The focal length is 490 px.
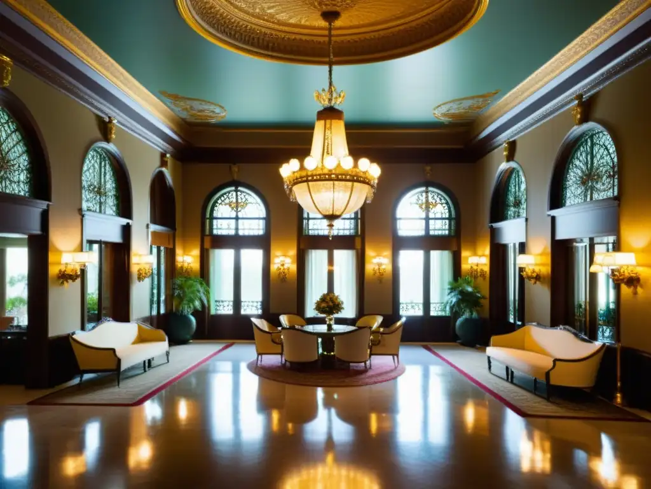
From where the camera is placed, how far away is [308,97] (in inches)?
400

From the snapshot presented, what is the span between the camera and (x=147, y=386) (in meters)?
7.75

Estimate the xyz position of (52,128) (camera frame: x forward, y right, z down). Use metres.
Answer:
(7.62, -4.24, -1.80)

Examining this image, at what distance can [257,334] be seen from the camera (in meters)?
9.50

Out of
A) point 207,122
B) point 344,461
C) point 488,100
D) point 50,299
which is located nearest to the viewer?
point 344,461

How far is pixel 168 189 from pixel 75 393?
20.8 feet

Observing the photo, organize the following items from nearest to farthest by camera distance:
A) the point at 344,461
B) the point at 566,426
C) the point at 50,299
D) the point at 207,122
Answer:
the point at 344,461, the point at 566,426, the point at 50,299, the point at 207,122

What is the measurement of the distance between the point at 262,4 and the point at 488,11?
302 cm

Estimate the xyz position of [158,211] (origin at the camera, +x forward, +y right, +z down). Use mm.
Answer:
(12492, -4250, -850)

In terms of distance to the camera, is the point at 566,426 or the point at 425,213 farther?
the point at 425,213

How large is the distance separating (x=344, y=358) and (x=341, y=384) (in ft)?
2.85

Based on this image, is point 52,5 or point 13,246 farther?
point 13,246

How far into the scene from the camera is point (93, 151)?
9078 mm

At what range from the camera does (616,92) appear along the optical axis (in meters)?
7.12

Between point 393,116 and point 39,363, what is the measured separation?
879 centimetres

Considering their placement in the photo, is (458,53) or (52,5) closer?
(52,5)

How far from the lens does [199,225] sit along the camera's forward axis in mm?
13195

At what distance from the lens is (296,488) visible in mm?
4207

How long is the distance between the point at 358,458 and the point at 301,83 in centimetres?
686

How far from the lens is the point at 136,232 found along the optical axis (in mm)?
10469

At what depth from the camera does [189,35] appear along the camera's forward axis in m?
7.22

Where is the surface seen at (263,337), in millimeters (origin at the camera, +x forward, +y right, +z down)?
(9461, -1195, 1796)

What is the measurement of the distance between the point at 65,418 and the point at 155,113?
678 cm
